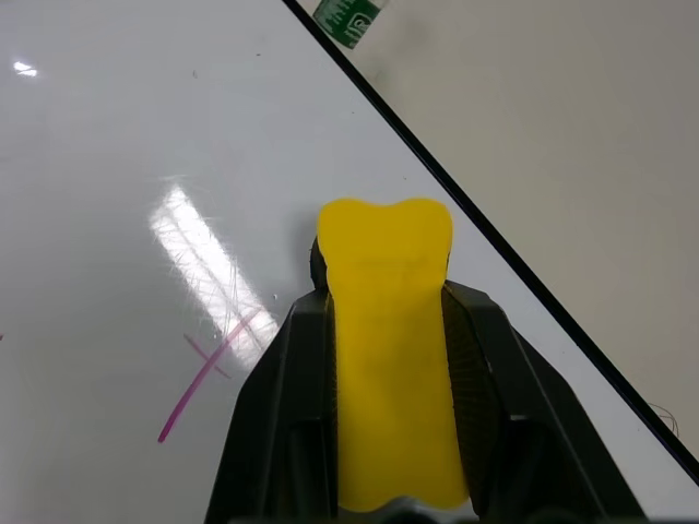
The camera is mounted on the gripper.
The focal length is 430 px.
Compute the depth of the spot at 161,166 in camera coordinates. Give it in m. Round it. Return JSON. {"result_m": 0.12}
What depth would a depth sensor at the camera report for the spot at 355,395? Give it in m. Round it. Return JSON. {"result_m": 0.08}
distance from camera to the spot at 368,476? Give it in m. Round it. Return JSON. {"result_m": 0.08}
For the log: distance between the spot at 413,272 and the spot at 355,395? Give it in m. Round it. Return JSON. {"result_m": 0.03}
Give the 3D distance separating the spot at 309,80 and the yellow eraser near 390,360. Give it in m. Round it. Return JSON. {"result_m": 0.09}
